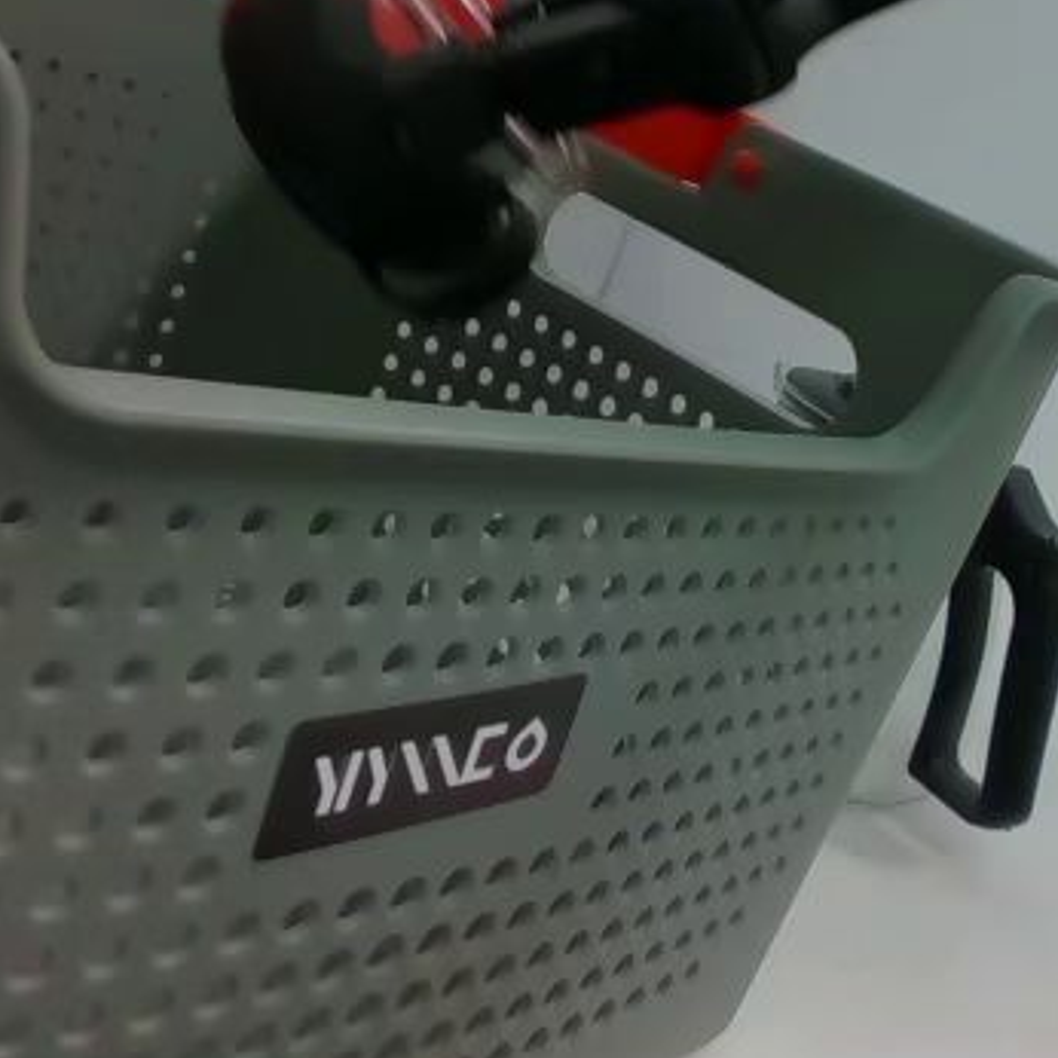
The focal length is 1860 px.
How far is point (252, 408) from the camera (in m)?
0.213
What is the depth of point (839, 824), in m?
0.582
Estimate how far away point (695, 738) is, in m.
0.334
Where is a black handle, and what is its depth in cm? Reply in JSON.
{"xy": [1022, 545], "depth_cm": 55.6}
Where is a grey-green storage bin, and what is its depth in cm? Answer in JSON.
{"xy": [172, 509], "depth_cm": 21.7}
